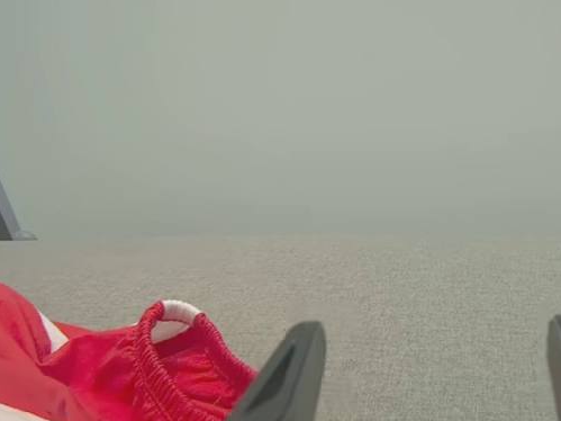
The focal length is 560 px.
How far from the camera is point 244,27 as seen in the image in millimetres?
785

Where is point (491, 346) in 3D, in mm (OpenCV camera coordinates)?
(117, 76, 294)

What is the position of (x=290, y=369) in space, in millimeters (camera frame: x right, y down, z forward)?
(1, 26, 91)

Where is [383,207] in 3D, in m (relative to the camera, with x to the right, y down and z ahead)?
(0.147, -0.005, 0.808)

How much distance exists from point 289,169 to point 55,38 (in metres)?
0.35

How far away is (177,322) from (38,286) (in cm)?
22.2

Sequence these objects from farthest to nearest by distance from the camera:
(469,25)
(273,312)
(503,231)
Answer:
(503,231)
(469,25)
(273,312)

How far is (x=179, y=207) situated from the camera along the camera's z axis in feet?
3.05

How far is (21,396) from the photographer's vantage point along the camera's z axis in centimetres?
26.7

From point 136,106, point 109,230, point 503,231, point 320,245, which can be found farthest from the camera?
point 109,230

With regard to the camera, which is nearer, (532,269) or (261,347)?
(261,347)

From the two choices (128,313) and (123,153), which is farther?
(123,153)

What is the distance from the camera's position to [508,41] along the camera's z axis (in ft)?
2.19

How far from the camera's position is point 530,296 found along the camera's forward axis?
33.9 centimetres

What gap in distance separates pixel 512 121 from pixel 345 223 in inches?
11.17

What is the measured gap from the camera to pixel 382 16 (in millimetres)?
715

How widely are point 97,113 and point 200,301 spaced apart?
580 millimetres

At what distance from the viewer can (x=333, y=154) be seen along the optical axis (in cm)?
80.7

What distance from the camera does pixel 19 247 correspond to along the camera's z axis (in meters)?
0.60

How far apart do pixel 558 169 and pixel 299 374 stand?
715mm

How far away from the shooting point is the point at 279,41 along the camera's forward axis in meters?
0.78

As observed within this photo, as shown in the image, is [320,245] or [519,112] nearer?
[320,245]

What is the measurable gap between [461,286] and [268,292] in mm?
136
